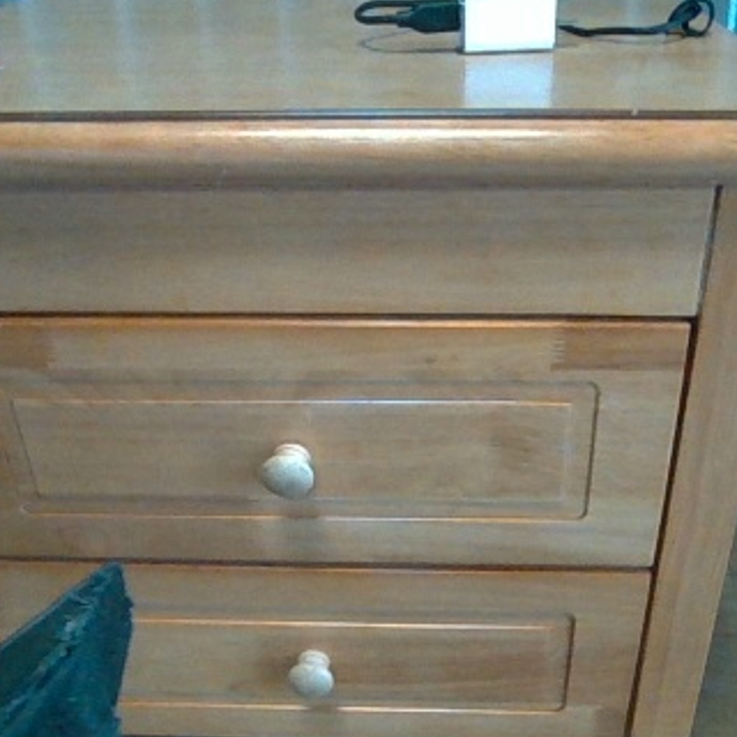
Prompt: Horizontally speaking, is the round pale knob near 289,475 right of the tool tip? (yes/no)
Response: no

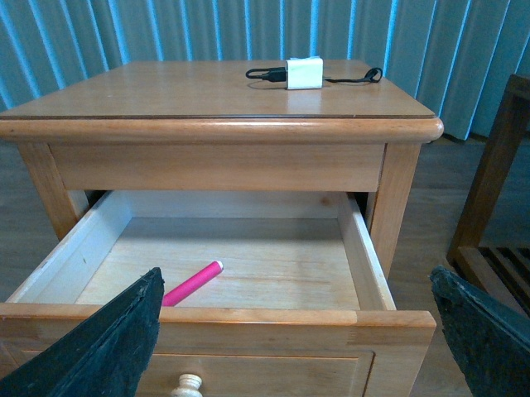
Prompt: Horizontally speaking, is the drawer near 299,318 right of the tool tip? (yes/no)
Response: yes

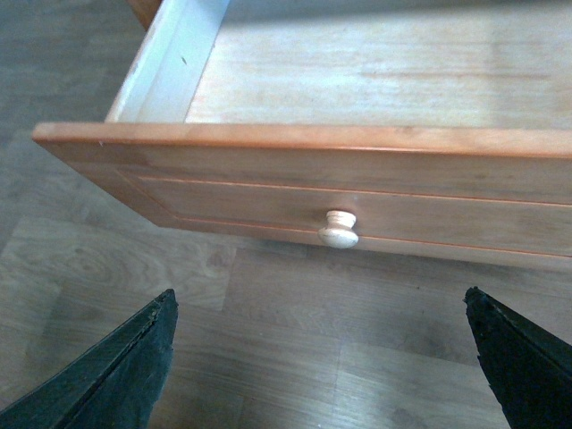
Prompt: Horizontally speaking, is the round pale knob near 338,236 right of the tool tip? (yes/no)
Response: yes

